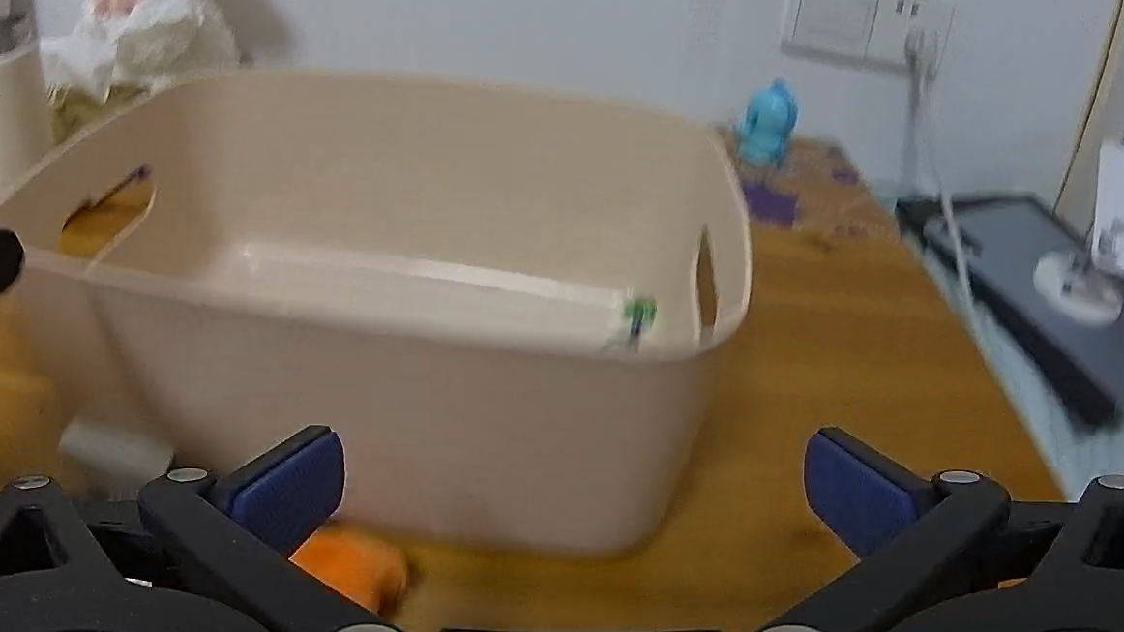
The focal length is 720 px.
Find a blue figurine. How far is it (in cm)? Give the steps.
Pixel: (768, 120)
Opposite edges: (751, 164), (781, 81)
Span in pixels = √((781 − 751)² + (164 − 81)²) = 88 px
Physical span ≈ 7.9 cm
Distance from the camera = focal length × physical span ÷ span in pixels = 720 × 7.9 ÷ 88 = 64.6 cm
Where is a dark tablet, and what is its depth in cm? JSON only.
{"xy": [1076, 358], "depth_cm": 49.3}
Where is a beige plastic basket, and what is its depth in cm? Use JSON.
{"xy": [415, 381], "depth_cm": 20.6}
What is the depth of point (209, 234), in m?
0.401
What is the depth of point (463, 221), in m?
0.407
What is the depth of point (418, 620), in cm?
24.1
